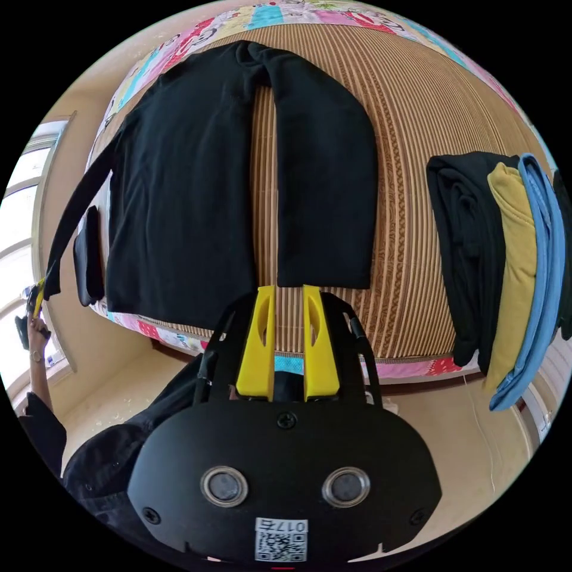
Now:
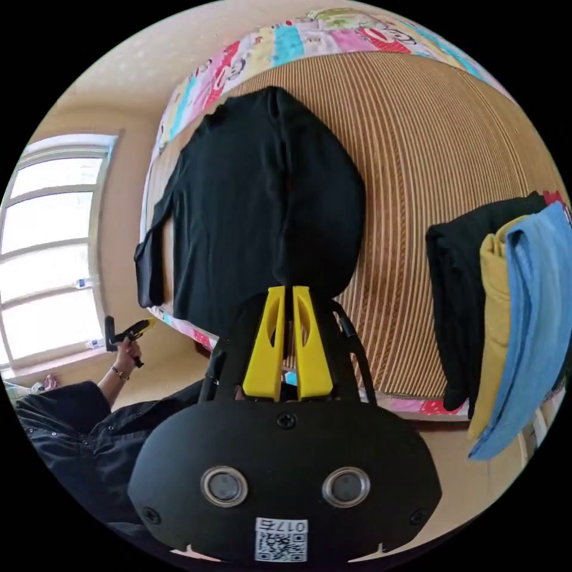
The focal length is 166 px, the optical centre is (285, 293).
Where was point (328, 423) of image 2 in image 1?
on the gripper
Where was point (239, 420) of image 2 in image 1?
on the gripper
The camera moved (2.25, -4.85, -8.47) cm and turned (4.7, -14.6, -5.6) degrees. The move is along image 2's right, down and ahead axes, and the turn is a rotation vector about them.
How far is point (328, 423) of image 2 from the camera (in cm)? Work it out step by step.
In image 1: it moves with the camera, so can't triangulate
Depth: about 4.3 cm
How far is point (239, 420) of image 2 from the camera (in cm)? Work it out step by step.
In image 1: it moves with the camera, so can't triangulate
Depth: about 4.4 cm
